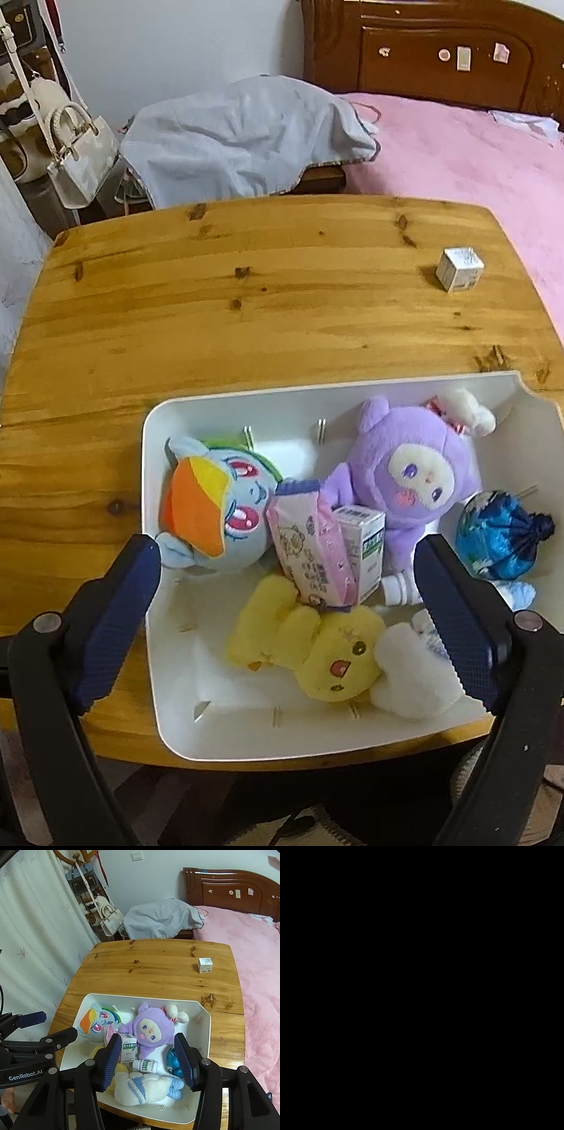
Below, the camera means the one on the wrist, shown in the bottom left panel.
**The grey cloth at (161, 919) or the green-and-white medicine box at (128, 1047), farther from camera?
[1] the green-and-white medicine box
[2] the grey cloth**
2

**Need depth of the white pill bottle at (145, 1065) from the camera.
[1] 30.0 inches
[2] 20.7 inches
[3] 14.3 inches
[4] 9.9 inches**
4

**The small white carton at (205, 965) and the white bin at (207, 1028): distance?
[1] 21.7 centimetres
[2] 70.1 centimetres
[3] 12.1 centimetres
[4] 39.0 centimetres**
1

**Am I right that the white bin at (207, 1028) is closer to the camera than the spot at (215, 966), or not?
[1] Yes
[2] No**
1

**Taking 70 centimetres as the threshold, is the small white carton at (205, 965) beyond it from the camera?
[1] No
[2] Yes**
1

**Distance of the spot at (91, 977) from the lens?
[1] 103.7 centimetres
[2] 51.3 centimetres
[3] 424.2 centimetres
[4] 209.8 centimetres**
2

